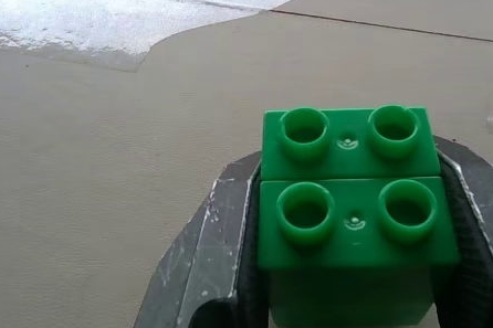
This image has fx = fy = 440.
The estimated depth of the green cube at <358, 250> from the camera is 0.068m.
The estimated width of the green cube at <358, 250> is 0.031m.
